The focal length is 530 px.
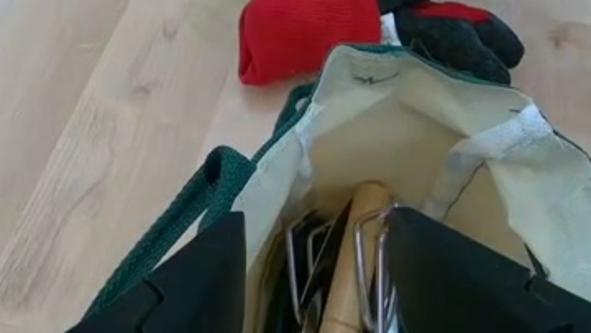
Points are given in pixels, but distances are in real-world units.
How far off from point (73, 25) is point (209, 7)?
4.03 inches

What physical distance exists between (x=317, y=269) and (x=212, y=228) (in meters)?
0.14

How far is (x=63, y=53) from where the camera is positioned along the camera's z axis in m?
0.37

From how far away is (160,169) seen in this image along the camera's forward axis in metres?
0.32

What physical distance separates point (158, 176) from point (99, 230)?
0.05 metres

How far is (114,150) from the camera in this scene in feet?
1.08

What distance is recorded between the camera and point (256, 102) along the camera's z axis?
0.34m

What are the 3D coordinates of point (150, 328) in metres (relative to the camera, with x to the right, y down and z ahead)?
(-0.017, 0.019, 0.061)

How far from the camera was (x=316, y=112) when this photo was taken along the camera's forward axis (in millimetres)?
179

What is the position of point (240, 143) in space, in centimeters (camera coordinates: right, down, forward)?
(-3.4, -1.4, 32.9)

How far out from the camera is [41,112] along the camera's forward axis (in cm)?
34.4

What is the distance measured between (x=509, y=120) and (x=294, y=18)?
0.541 feet

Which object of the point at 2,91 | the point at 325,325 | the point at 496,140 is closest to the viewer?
the point at 496,140

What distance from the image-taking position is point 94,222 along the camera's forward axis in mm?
308

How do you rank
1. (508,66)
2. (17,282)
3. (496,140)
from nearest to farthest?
1. (496,140)
2. (17,282)
3. (508,66)

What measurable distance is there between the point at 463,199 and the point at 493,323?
138 mm

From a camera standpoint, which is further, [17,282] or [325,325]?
[17,282]

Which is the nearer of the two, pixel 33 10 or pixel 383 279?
pixel 383 279

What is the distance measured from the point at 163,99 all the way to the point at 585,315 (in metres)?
0.31

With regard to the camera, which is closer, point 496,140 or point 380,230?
point 496,140

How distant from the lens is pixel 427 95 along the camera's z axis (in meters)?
0.19

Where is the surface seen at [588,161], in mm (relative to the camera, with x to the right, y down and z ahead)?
(88, -2, 165)

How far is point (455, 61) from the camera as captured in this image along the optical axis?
0.30 m
